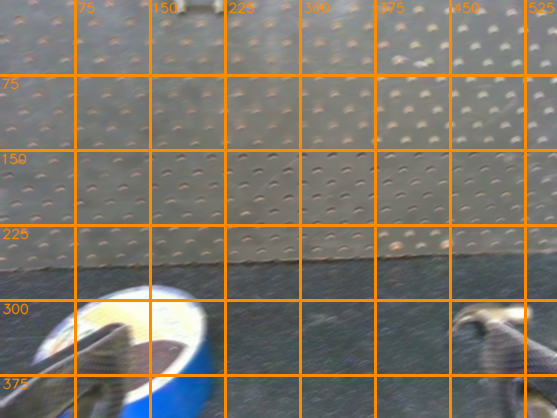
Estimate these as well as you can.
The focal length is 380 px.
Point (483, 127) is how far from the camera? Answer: 33.0cm
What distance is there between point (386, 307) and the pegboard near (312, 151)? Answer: 15.2cm
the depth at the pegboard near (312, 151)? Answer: 34.0cm
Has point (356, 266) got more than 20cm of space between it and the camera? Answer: yep
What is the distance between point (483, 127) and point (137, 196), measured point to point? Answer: 32.2cm
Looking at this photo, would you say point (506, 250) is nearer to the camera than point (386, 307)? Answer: nope
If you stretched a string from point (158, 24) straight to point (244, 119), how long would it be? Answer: 9.5cm
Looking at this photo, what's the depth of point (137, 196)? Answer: 36.0cm
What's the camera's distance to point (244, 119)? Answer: 33.0cm
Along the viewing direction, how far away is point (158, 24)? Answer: 30.4cm
